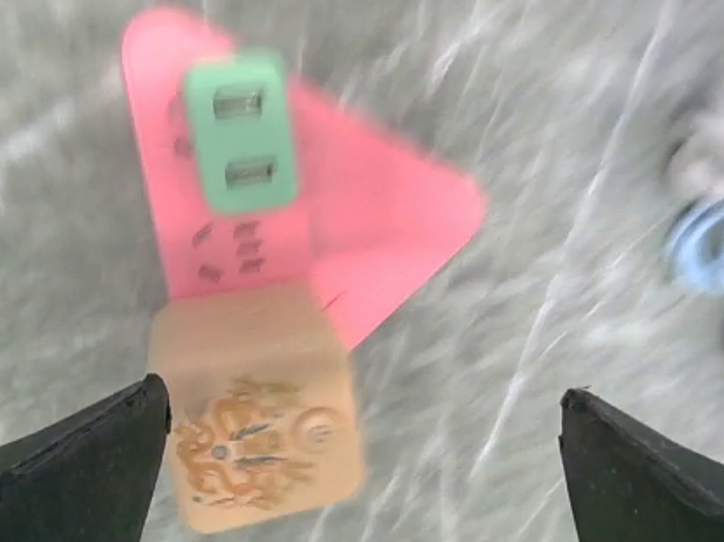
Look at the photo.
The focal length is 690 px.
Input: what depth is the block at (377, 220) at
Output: approximately 9.7in
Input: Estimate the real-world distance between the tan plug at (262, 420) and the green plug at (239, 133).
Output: approximately 3.1in
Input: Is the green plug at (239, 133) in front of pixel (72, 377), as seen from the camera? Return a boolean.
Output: true
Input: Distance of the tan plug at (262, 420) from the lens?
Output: approximately 7.5in
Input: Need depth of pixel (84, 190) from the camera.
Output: approximately 9.5in
